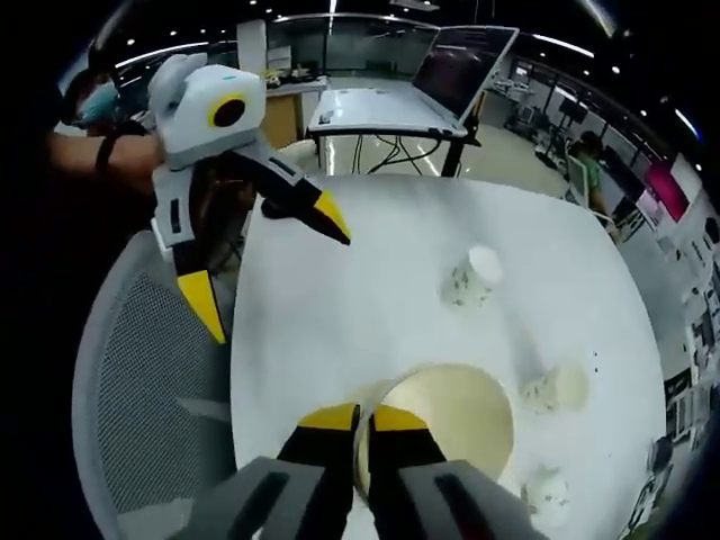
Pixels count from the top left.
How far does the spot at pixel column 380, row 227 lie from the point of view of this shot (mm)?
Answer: 388 mm.
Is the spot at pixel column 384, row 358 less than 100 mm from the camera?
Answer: No.
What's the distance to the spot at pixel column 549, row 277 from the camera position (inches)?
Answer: 14.4 in.
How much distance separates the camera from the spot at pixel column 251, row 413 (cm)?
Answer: 22.5 cm.
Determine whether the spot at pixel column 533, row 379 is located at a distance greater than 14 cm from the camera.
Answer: Yes.
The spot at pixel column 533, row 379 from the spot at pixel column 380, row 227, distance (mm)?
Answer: 337 mm.
